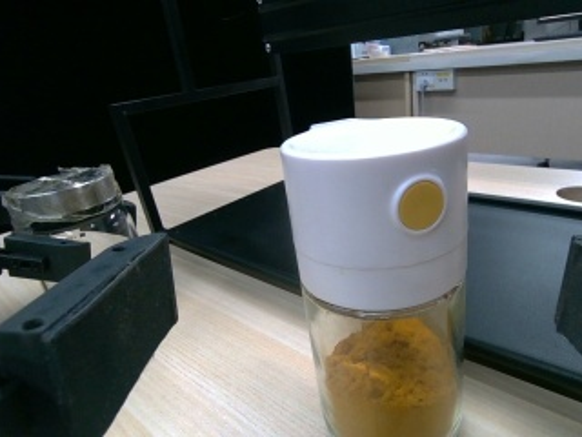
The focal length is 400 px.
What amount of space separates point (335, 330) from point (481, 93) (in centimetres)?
169.7

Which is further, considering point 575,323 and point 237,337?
point 237,337

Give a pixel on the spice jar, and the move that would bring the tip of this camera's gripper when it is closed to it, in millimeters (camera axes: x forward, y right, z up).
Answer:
[384,301], offset (15, 12, -20)

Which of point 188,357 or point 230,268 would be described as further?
point 230,268

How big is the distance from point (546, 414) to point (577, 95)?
1565mm

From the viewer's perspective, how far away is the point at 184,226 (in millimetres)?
441

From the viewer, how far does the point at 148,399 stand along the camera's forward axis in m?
0.224

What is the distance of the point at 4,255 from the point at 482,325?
29.7cm

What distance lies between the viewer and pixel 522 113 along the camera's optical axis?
147.4 cm

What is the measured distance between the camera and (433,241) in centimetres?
11.9

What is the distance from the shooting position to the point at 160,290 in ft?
0.297

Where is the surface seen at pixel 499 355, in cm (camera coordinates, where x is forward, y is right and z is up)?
(20.2, 11.2, -7.4)

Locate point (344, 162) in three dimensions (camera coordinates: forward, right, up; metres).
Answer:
(0.112, 0.016, 0.016)

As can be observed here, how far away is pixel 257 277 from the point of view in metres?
0.326

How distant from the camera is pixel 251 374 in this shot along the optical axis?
0.741 ft

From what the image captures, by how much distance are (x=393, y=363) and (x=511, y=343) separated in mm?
113

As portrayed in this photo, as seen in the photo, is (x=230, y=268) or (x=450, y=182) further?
(x=230, y=268)

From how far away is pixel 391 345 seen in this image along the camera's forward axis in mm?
134
